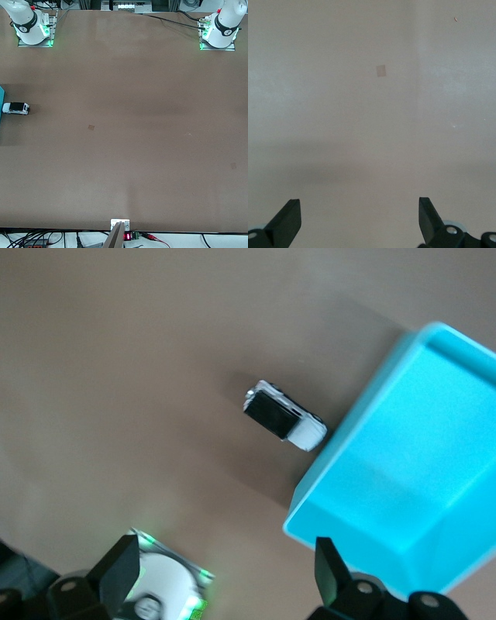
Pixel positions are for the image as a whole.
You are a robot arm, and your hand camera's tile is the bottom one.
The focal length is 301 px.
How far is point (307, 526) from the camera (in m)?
0.44
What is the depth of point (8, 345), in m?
0.52
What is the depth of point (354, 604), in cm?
9.6
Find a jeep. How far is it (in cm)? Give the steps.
Location: (283, 416)
Opposite edges: (248, 391), (319, 443)
Span in pixels = √((319 - 248)² + (443 - 391)²) = 88 px
Real span ≈ 12.3 cm
Depth = focal length × real span / span in pixels = 301 × 12.3 / 88 = 42.1 cm
